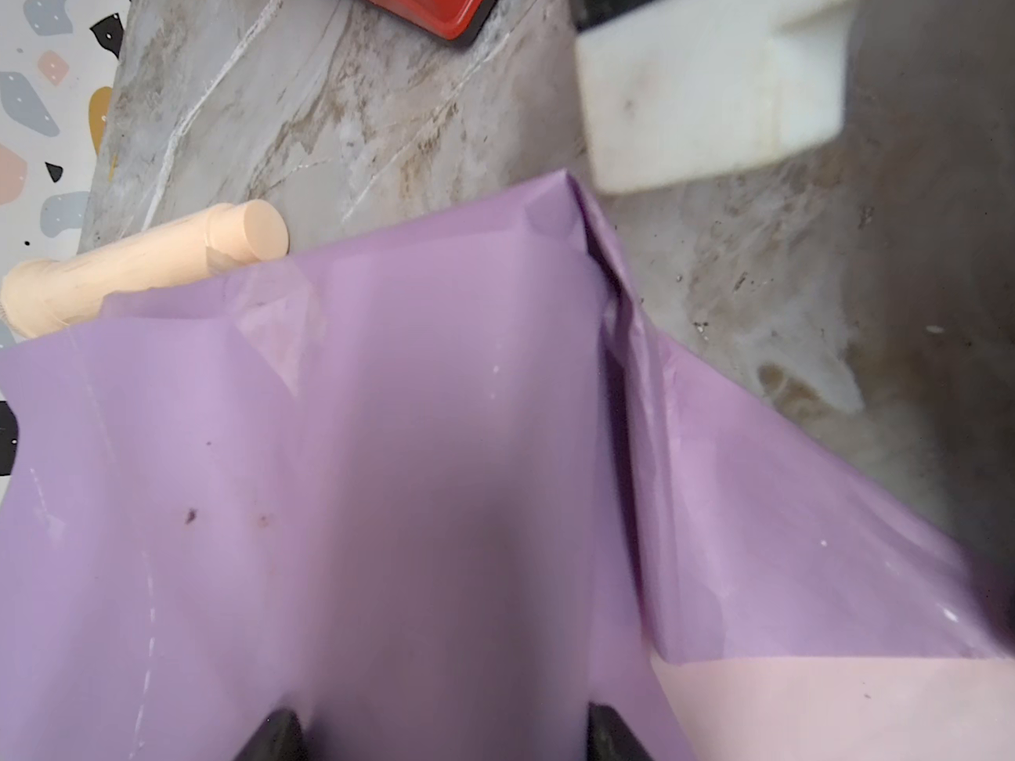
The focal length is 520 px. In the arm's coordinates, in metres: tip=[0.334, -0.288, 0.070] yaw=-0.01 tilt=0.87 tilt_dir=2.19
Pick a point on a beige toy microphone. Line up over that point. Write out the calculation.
Beige toy microphone: pixel (53, 293)
Where the gripper would land: (568, 685)
Offset right in the picture ≈ -0.276 m
Offset up in the picture ≈ 0.170 m
Picture right, in the arm's axes = (cos(yaw), sin(yaw)) = (cos(-0.01), sin(-0.01)) = (1.000, -0.010)
Picture up, in the arm's axes = (-sin(yaw), cos(yaw)) = (0.010, 1.000)
Move = offset right × picture right + offset up × picture up = -0.276 × (1.000, -0.010) + 0.170 × (0.010, 1.000) = (-0.274, 0.173) m
New position = tip + move = (0.334, -0.288) + (-0.274, 0.173) = (0.060, -0.115) m
Length of the move = √((-0.274)² + 0.173²) = 0.324 m
Lined up already (within 0.02 m)? 0.324 ≥ 0.02, so no
